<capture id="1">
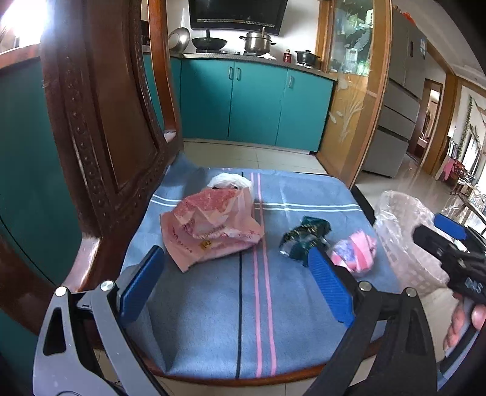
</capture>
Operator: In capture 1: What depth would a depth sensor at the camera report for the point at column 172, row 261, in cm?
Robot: Approximately 23.1 cm
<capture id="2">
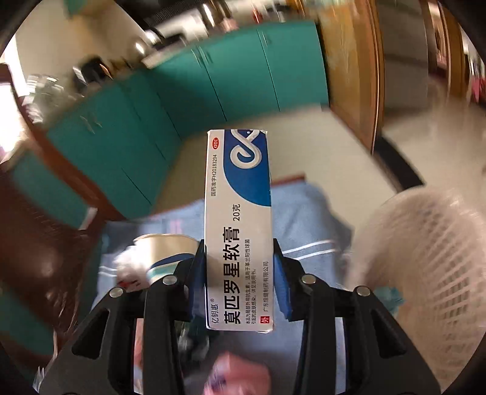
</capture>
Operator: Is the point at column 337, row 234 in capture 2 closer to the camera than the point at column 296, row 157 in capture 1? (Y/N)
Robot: Y
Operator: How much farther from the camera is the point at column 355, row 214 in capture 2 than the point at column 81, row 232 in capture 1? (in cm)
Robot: 56.2 cm
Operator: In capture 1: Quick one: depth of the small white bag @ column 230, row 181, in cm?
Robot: Approximately 29.0 cm
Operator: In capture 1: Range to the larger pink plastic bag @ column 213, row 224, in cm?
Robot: Approximately 22.1 cm
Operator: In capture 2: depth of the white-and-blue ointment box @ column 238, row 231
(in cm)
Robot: Approximately 10.8 cm
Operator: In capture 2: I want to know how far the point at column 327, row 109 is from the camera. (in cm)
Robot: Approximately 129.6 cm
